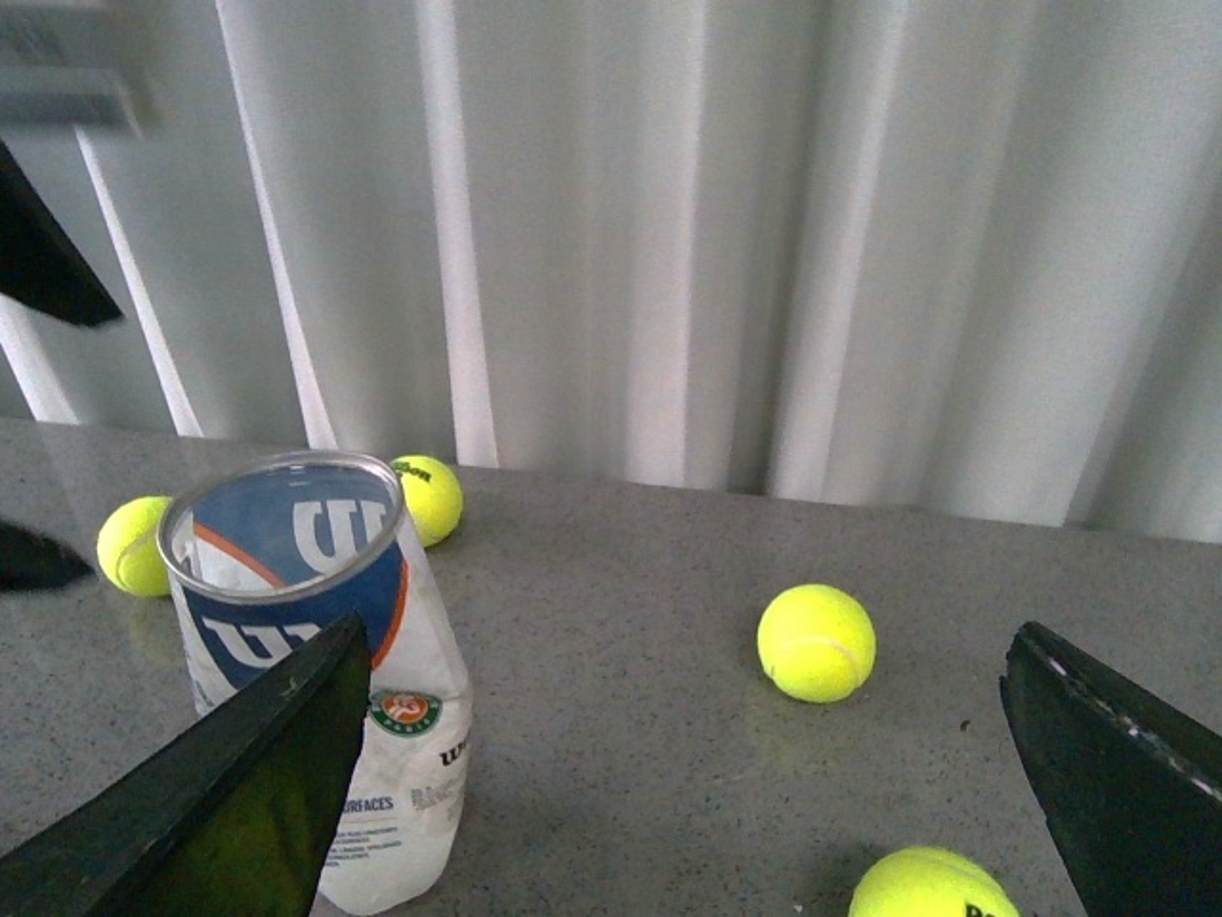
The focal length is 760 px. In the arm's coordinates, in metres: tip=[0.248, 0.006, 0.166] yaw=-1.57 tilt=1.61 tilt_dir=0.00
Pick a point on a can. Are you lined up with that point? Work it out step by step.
Can: at (409, 791)
Where the gripper would land if it went straight down: below the image
Error right in the image ~ -0.082 m
Error up in the image ~ 0.105 m
Image right, in the arm's axes = (cos(yaw), sin(yaw)) = (cos(-1.57), sin(-1.57)) = (0.001, -1.000)
Image up, in the arm's axes = (-sin(yaw), cos(yaw)) = (1.000, 0.001)
Move = error right * image right + error up * image up = -0.082 * (0.001, -1.000) + 0.105 * (1.000, 0.001) = (0.105, 0.082) m
New position = tip + move = (0.248, 0.006) + (0.105, 0.082) = (0.353, 0.088) m
Distance to move = sqrt(0.105**2 + 0.082**2) = 0.133 m
Lined up (within 0.02 m)? 0.133 >= 0.02, so no
